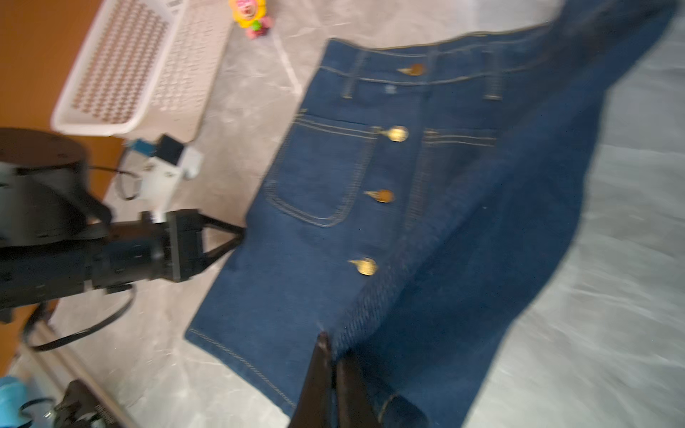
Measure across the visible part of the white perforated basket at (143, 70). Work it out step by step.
Real size ~ 25.3 cm
Edges: (75, 61), (215, 72)
Apparent size = sqrt((215 - 75)**2 + (72 - 61)**2) = 140 px
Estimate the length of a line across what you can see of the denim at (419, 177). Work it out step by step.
Real size ~ 32.9 cm
Edges: (295, 116), (565, 249)
Apparent size = sqrt((565 - 295)**2 + (249 - 116)**2) = 301 px
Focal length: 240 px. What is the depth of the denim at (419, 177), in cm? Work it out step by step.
Depth = focal length * real size / apparent size = 240 * 32.9 / 301 = 26.2 cm
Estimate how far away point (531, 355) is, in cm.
20.1
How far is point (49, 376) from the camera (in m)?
0.422
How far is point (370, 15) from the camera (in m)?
0.354
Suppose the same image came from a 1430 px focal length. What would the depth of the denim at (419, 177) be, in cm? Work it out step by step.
Depth = focal length * real size / apparent size = 1430 * 32.9 / 301 = 156.3 cm
